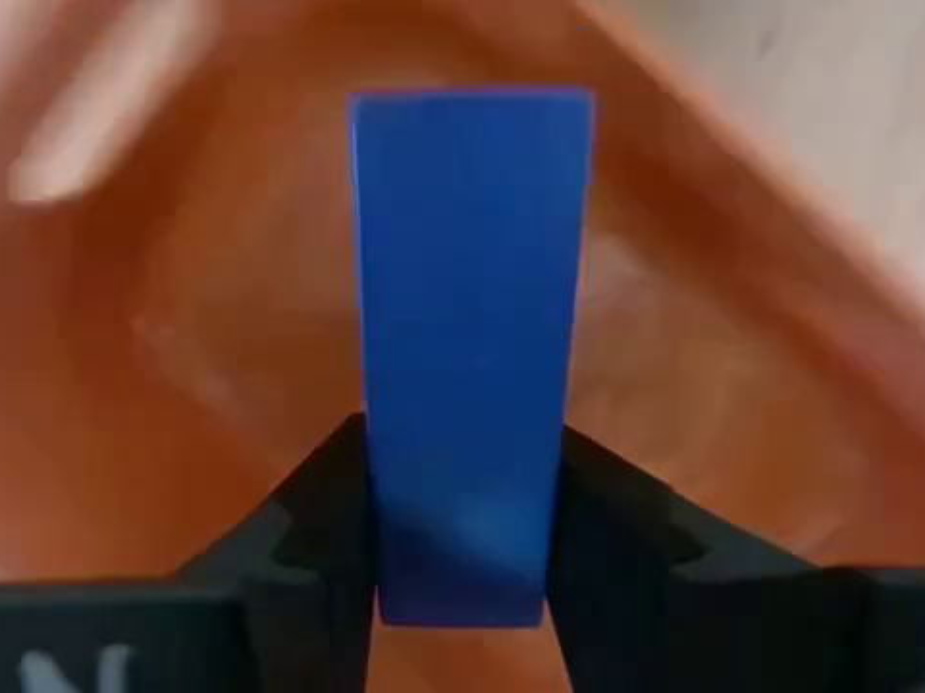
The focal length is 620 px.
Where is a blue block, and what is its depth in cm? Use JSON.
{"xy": [471, 156], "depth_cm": 6.5}
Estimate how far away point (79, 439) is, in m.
0.133
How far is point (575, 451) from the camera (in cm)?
8.8
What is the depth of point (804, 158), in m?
0.125
